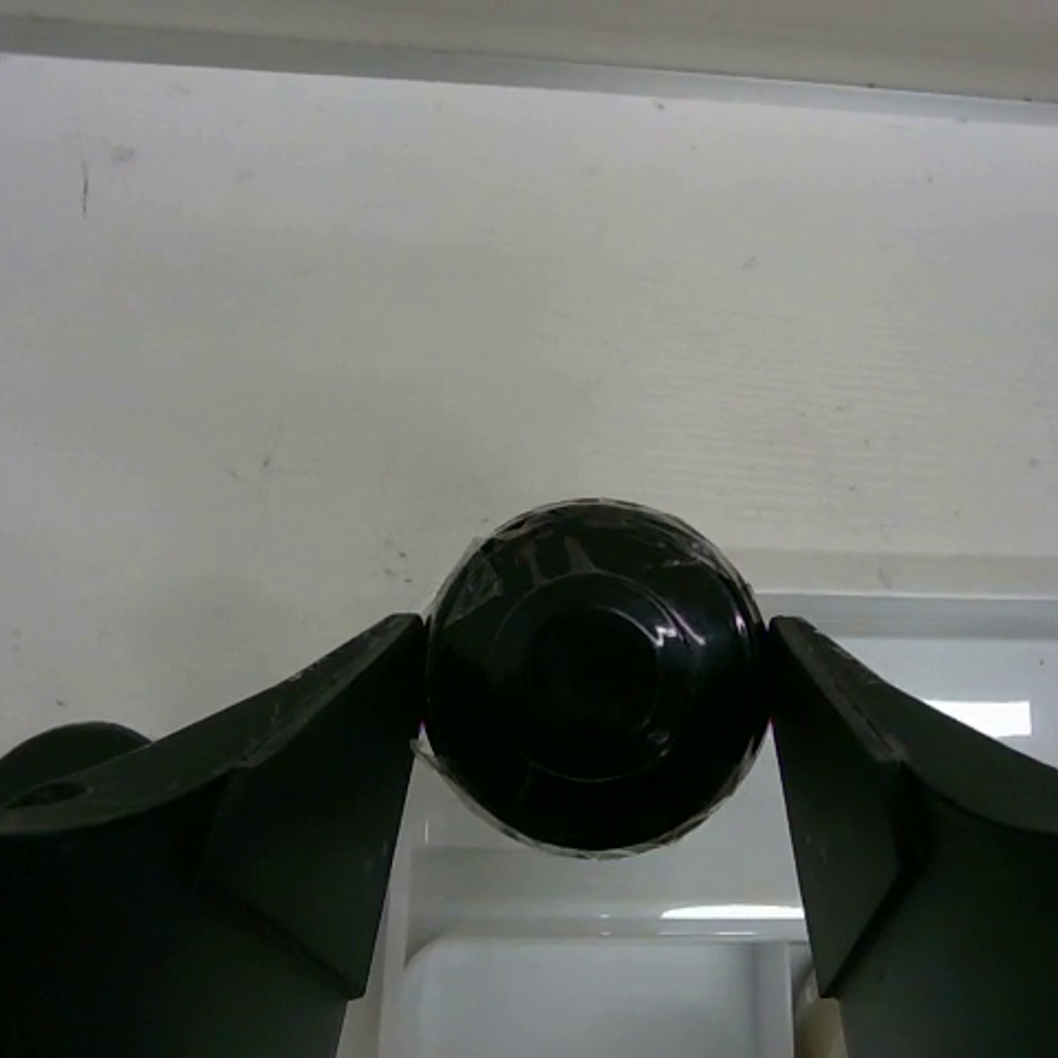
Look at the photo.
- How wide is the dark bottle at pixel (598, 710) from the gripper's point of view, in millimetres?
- 51 mm
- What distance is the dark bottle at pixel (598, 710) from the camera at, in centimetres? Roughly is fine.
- 13 cm
